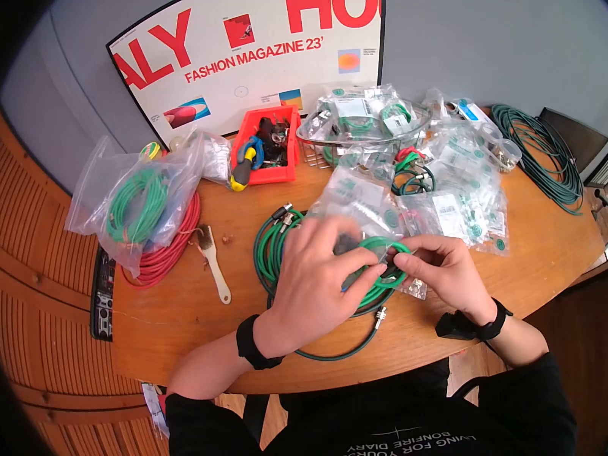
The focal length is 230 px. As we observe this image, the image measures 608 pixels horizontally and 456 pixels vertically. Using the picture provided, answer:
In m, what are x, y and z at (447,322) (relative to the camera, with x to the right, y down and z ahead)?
(0.192, 0.130, 0.254)

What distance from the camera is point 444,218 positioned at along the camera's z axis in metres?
0.356

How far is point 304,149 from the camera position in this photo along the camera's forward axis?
1.518 ft

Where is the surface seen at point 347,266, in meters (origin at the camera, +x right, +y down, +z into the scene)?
(0.039, 0.035, 0.206)

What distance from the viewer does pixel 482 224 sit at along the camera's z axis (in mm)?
340

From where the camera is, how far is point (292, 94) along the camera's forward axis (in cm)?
49.2

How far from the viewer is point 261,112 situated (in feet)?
1.562

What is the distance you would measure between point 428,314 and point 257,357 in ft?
0.861

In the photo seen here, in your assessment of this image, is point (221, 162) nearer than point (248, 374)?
No

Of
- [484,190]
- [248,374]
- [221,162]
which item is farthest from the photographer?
[221,162]

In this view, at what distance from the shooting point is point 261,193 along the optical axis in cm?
46.3

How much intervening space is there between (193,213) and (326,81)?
0.418 m

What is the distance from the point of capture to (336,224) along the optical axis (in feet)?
0.735

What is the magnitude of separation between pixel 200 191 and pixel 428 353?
54.3 centimetres

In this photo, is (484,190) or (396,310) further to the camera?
(484,190)

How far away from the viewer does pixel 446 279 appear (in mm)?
211

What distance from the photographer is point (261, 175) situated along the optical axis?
1.406 ft

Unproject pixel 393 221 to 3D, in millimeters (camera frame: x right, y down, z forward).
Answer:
(107, -8, 263)

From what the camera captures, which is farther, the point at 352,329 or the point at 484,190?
the point at 484,190

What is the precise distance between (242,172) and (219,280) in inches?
7.60

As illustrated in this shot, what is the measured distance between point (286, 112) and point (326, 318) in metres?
0.440

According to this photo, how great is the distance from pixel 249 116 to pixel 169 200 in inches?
9.90

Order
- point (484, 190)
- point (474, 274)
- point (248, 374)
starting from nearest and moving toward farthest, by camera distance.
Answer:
point (474, 274) → point (248, 374) → point (484, 190)
